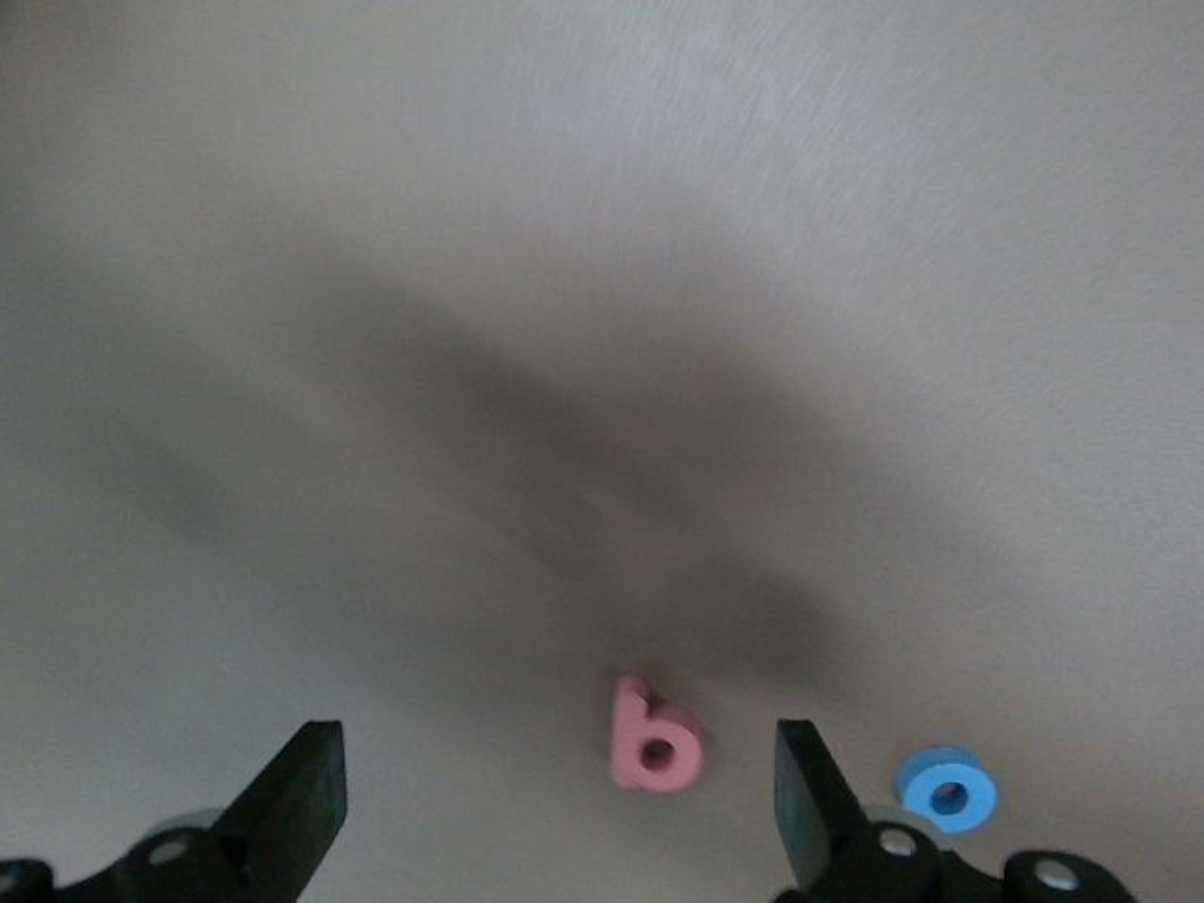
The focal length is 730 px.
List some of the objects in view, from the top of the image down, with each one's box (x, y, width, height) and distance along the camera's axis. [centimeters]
pink letter b: [611, 677, 93, 115], 21.2 cm
blue ring: [895, 747, 102, 86], 20.2 cm

